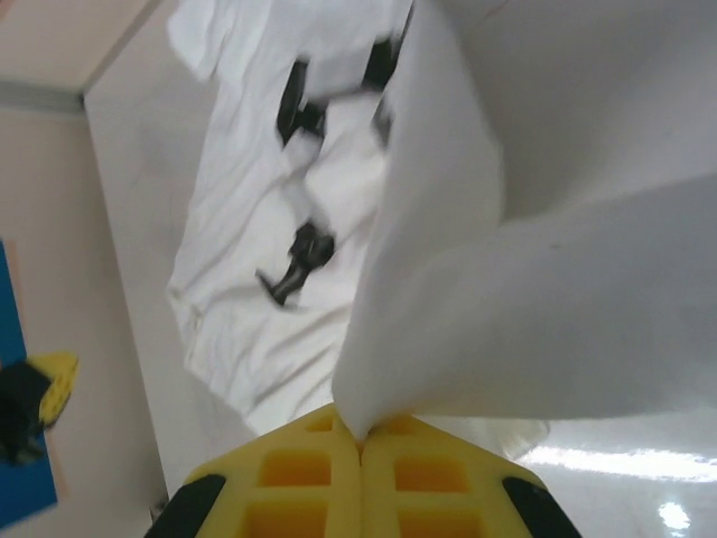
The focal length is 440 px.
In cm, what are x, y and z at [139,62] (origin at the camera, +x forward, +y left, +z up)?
(59.4, 29.6, 28.2)

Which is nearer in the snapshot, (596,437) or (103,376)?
(596,437)

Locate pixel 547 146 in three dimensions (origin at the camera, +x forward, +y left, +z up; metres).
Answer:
(0.282, -0.123, 0.079)

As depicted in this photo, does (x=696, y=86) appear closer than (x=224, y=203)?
Yes

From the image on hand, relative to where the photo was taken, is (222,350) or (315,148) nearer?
(315,148)

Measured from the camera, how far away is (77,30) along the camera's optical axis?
0.599 metres

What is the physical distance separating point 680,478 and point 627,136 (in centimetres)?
20.4

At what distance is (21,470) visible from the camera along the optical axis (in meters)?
0.632

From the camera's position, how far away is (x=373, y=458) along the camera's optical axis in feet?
0.222

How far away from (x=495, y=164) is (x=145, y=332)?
0.596 metres

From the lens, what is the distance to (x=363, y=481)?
0.203ft

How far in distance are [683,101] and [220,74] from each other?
0.431 m

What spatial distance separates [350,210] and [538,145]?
0.541ft

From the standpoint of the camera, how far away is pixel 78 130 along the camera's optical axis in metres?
0.786

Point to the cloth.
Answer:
[527, 280]

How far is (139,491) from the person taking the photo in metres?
0.746

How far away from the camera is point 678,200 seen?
0.242 meters

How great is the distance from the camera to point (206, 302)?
557 mm
